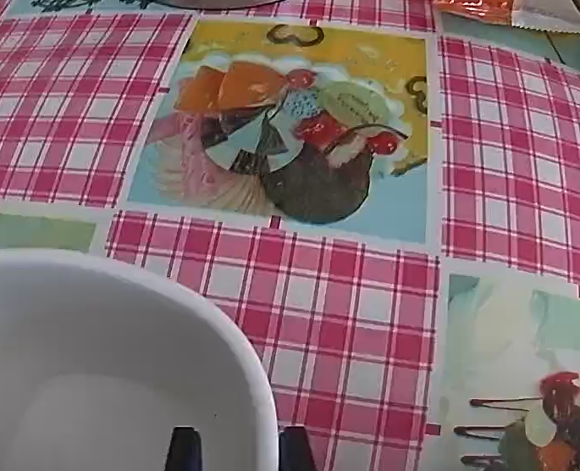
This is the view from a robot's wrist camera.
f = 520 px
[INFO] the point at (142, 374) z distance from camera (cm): 14.8
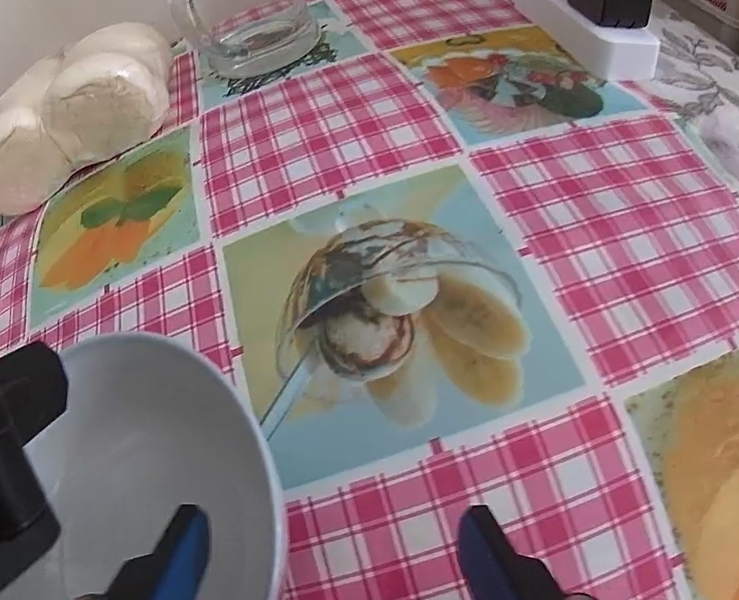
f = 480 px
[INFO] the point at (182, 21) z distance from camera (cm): 22.5
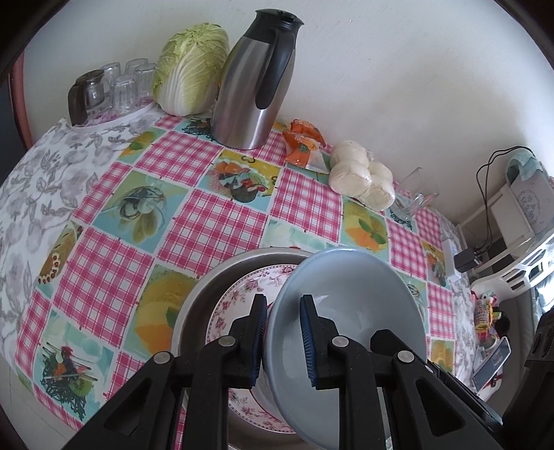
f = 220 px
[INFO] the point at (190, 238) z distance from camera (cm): 26.7
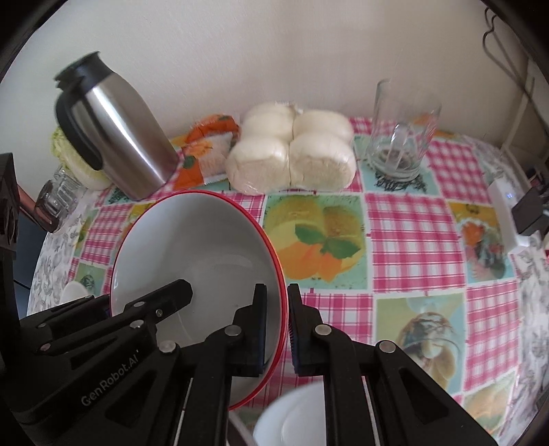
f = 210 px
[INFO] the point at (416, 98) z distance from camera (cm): 16.5
